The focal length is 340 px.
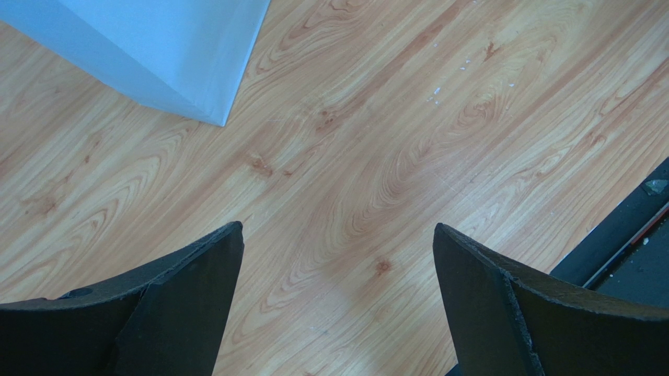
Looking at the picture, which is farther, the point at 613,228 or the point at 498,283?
the point at 613,228

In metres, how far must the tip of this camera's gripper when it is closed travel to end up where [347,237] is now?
0.209

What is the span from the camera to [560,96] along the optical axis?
1.174 ft

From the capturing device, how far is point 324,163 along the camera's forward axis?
14.54 inches

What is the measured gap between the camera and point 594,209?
33.8 centimetres

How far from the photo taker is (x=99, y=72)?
0.289 m

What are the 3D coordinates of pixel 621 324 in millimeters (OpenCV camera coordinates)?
(42, 20, 50)

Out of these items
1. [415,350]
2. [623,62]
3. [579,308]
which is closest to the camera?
[579,308]

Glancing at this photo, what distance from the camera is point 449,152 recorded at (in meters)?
0.359

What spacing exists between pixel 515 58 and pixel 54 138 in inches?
21.34

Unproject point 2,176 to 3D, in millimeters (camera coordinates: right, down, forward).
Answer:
(-401, -17, 401)

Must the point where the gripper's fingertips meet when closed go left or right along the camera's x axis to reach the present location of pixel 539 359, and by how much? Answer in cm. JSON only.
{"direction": "right", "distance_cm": 4.3}

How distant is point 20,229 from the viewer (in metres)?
0.389

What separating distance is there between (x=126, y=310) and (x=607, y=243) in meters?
0.418

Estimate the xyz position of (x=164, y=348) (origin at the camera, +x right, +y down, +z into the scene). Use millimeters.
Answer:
(-43, 39, 83)

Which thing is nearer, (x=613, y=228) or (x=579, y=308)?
(x=579, y=308)

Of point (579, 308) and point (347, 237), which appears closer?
point (579, 308)

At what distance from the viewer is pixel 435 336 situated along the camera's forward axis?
1.095 ft

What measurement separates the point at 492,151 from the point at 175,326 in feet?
1.131

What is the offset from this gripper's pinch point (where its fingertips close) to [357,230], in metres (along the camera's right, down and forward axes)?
(0.020, 0.022, 0.206)

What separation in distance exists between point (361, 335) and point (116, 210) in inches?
12.00

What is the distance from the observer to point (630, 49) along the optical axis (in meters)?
0.359

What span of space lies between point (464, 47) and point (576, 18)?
126mm

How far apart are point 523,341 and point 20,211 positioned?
0.521 m

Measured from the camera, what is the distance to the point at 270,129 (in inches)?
14.98

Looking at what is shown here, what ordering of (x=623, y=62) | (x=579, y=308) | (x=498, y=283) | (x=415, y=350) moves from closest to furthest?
(x=579, y=308)
(x=498, y=283)
(x=415, y=350)
(x=623, y=62)

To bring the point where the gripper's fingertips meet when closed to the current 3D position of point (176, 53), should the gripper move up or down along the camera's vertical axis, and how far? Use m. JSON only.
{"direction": "up", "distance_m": 0.132}
